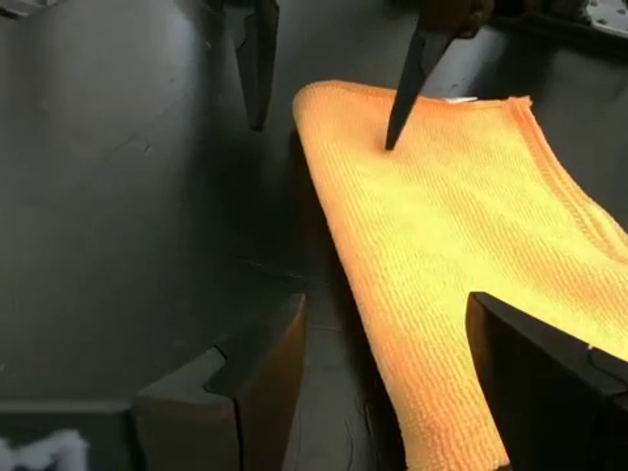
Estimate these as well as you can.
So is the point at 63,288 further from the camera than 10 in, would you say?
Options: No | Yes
No
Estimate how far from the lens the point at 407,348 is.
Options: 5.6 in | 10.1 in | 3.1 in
5.6 in
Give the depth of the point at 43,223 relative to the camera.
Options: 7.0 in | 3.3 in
7.0 in
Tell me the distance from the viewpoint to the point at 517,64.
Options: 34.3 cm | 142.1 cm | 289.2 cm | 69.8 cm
34.3 cm
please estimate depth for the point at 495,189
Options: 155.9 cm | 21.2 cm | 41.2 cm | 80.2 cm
21.2 cm
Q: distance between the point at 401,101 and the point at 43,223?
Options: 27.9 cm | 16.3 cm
16.3 cm
